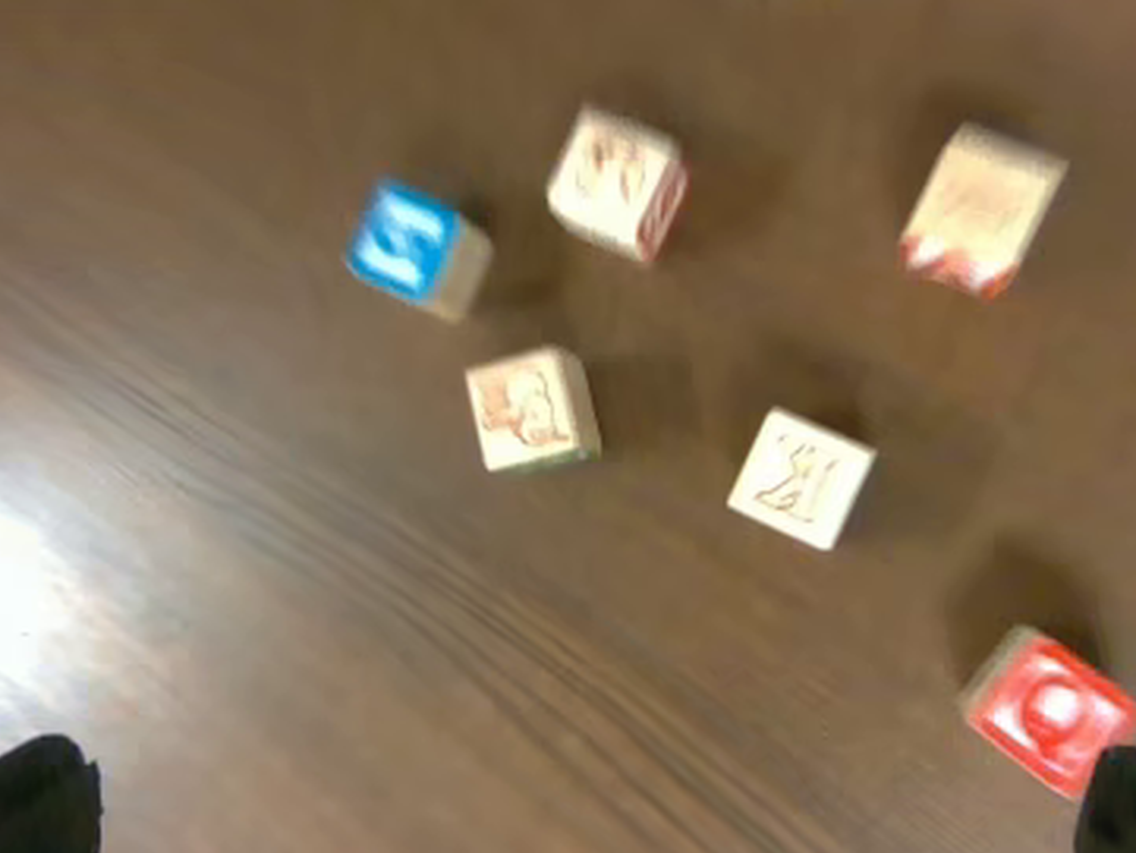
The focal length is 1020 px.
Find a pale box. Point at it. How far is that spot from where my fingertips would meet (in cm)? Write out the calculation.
Where the fingertips would meet: pixel (580, 796), depth ≈ 9.5 cm
Pale box: pixel (804, 470), depth ≈ 29.4 cm
Ahead = object depth - fingertip depth = 29.4 - 9.5 = 19.9 cm
Right of the fingertips ≈ 6.4 cm
Down from the fingertips ≈ -2.1 cm
Straight-line distance = √(ahead² + right² + down²) = √(19.9² + 6.4² + (-2.1)²) = 21.0 cm
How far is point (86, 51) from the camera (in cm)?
41.2
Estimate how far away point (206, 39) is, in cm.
39.8
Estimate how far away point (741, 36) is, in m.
0.34
